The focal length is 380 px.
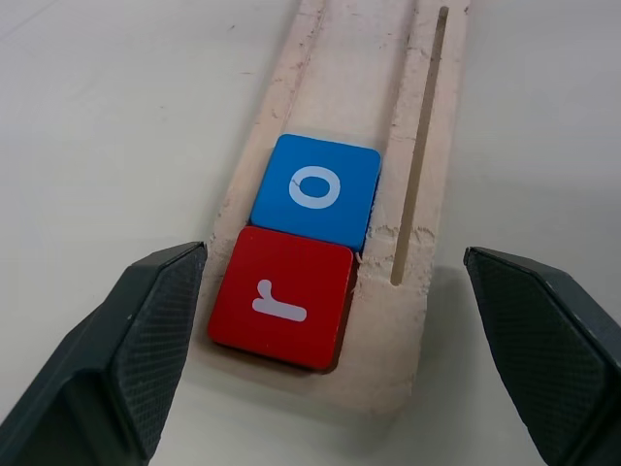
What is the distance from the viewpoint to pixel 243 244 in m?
0.101

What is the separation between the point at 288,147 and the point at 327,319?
52 millimetres

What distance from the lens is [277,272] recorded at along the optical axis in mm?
97

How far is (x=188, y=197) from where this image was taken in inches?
5.01

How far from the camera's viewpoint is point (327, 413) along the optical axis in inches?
3.68

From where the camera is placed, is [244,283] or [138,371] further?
[244,283]

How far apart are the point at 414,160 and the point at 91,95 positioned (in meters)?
0.131

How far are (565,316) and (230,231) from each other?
8.2cm

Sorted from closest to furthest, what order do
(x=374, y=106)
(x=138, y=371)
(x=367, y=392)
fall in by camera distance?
(x=138, y=371), (x=367, y=392), (x=374, y=106)

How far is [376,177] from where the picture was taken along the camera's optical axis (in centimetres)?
10.8

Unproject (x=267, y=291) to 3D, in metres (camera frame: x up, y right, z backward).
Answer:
(-0.014, -0.011, -0.095)

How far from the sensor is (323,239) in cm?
9.9

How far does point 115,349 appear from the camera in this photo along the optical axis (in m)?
0.058

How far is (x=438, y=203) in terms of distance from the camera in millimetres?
110

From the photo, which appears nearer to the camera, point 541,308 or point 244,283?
point 541,308

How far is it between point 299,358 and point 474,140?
0.091 metres

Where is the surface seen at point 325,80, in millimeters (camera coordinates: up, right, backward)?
(55, 5, -136)

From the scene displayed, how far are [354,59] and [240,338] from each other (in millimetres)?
106

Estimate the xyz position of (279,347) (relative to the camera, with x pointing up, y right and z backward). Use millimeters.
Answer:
(-26, -7, -89)

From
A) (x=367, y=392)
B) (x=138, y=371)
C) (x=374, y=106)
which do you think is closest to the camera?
(x=138, y=371)

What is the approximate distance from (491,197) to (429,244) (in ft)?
0.098

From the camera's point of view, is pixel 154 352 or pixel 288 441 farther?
pixel 288 441

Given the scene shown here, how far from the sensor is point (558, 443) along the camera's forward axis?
0.066 m
